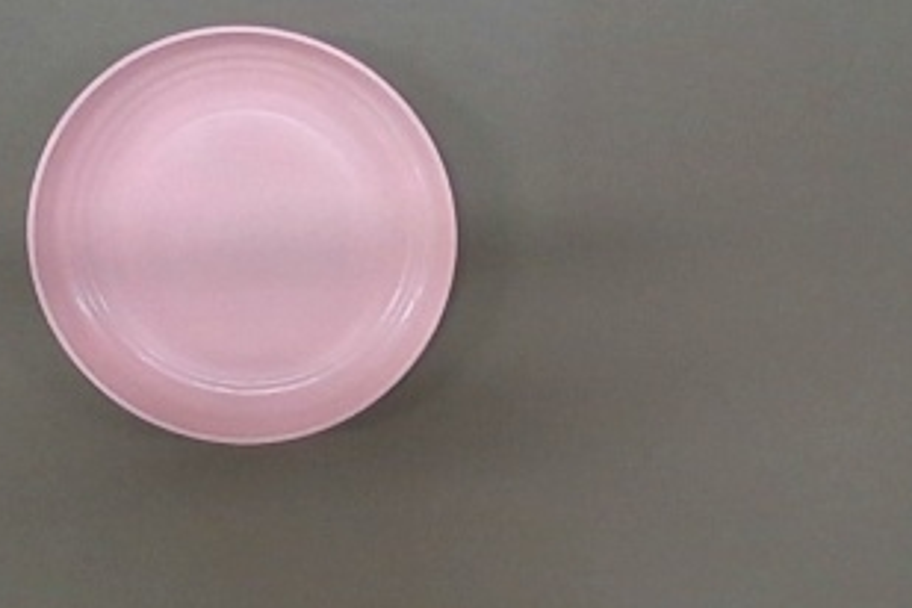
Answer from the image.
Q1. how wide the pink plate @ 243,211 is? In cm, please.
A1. 19.8 cm

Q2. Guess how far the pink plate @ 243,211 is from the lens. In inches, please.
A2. 21.8 in

